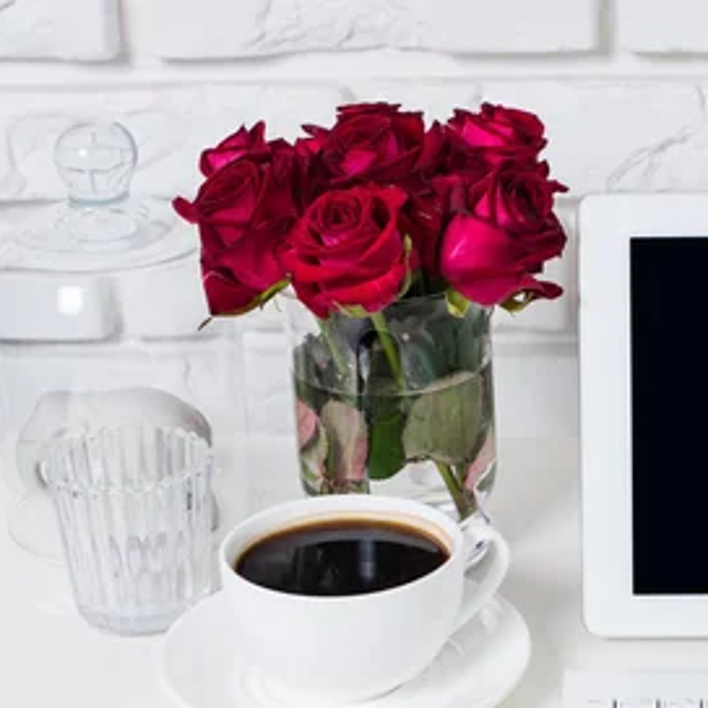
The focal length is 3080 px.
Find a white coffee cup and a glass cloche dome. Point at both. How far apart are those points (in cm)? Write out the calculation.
White coffee cup: pixel (357, 620), depth: about 122.9 cm
Glass cloche dome: pixel (102, 331), depth: about 146.2 cm
Difference across the image: about 18.9 cm
Depth difference = 146.2 - 122.9 = 23.3 cm
Straight-line distance = sqrt(difference across the image^2 + depth difference^2) = sqrt(18.9^2 + 23.3^2) = 30.0 cm
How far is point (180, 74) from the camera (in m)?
1.519
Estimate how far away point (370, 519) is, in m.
1.294
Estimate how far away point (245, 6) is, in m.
1.496
